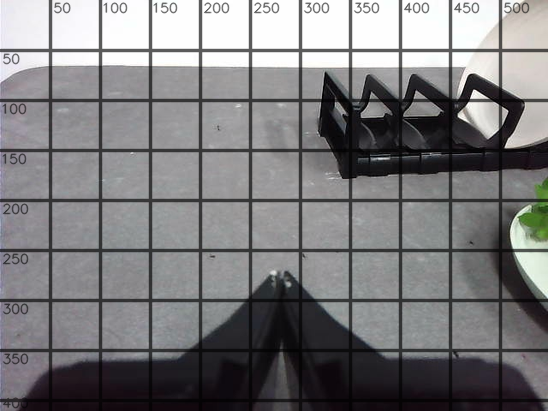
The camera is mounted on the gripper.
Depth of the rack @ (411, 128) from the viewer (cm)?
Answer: Approx. 45.8 centimeters
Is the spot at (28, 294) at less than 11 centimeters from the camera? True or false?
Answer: False
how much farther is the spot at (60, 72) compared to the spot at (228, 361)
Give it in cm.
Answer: Approx. 58.6 centimeters
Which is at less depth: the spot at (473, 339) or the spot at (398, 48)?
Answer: The spot at (473, 339)
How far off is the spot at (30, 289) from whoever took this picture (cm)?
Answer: Approx. 26.9 centimeters
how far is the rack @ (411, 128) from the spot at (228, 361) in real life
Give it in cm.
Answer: Approx. 44.4 centimeters
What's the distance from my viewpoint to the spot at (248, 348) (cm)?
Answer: Approx. 8.2 centimeters
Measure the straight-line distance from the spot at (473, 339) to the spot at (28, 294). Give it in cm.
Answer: Approx. 29.8 centimeters
